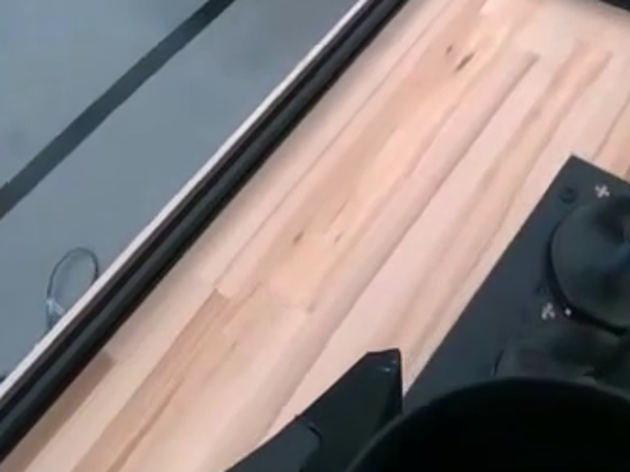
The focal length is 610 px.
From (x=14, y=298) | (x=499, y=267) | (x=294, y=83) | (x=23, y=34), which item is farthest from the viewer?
(x=23, y=34)

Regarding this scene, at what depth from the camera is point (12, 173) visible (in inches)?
65.80

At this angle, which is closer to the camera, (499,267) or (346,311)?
(499,267)

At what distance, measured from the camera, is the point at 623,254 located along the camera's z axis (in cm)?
23.9

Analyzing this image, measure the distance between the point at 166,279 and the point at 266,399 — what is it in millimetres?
117

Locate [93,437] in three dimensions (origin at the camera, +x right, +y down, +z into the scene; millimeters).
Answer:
(-139, 128, 402)

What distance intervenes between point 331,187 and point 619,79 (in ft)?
0.832

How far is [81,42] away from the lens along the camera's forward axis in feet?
6.129

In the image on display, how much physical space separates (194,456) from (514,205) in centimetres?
27.6

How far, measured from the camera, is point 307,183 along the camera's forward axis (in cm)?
47.2

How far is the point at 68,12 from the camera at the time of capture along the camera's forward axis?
1936 millimetres

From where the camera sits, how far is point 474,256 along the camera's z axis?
0.420 metres

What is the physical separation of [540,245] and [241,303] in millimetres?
227

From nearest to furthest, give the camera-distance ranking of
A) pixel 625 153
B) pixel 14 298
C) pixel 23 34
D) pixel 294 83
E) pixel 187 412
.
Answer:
1. pixel 187 412
2. pixel 625 153
3. pixel 294 83
4. pixel 14 298
5. pixel 23 34

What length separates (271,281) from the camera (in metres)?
0.436

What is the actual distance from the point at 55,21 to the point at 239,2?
0.539 m

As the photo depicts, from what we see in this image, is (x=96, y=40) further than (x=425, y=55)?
Yes

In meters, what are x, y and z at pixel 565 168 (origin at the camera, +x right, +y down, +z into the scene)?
(0.122, -0.033, 0.285)

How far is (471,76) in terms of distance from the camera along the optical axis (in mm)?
501

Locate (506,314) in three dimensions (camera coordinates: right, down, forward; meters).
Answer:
(0.083, 0.034, 0.253)

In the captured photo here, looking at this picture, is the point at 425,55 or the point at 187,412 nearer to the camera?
the point at 187,412

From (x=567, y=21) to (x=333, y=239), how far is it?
289 mm

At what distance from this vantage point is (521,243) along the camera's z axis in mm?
270
